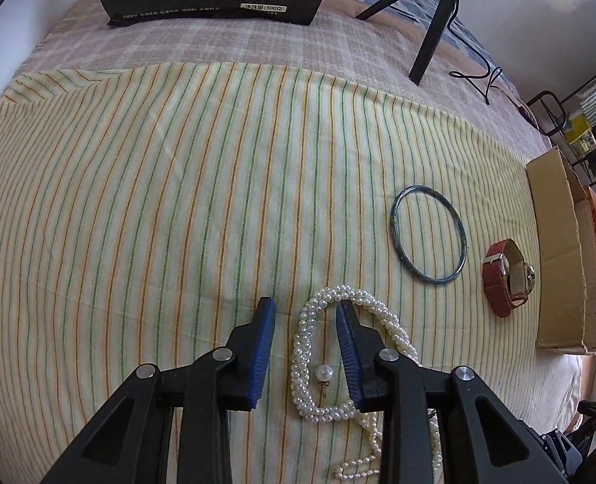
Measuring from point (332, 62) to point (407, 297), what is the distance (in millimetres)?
197

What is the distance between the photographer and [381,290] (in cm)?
13.5

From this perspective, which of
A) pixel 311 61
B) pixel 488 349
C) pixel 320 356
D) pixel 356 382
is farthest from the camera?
pixel 311 61

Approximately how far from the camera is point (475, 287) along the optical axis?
0.155m

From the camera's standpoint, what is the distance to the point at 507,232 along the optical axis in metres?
0.187

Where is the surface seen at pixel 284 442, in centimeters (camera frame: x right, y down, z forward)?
(-0.7, 10.1, 10.1)

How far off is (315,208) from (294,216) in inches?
0.52

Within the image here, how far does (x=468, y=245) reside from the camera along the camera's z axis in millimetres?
163

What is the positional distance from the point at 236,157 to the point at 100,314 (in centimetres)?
10.9

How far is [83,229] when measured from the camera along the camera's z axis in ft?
0.324

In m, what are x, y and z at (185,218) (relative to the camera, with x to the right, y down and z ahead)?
(-0.055, -0.011, 0.117)

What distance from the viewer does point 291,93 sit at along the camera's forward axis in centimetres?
15.6

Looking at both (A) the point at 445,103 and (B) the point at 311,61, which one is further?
(A) the point at 445,103

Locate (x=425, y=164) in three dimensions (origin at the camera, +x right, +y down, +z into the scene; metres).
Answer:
(0.096, -0.059, 0.171)

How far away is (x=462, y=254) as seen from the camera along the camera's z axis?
0.514 ft

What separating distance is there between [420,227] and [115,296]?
180 millimetres

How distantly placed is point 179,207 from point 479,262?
0.207 metres

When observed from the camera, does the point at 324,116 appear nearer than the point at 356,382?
No

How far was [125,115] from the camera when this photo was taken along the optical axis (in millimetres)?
120

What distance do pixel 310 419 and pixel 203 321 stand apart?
7.2 cm

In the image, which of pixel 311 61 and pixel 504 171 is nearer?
pixel 311 61

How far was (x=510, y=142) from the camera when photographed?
255mm

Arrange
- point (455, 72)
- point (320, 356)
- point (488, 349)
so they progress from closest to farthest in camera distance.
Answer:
point (320, 356)
point (488, 349)
point (455, 72)
